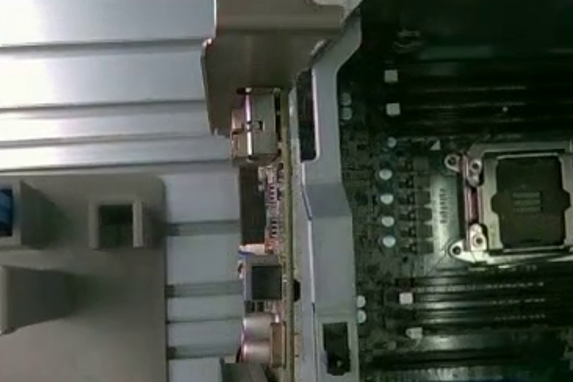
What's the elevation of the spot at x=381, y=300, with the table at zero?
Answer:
~0.7 inches
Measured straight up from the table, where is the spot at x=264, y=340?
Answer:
~9.8 inches
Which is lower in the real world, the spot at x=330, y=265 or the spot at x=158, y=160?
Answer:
the spot at x=158, y=160
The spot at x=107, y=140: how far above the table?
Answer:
~0.0 inches
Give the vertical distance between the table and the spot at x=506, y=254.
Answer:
~0.7 inches
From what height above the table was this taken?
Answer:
~15.8 inches
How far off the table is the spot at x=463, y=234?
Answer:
~0.7 inches
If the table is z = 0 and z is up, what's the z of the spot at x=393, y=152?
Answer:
~0.7 inches
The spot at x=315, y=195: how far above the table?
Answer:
~6.2 inches
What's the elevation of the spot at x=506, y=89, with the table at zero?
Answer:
~0.7 inches
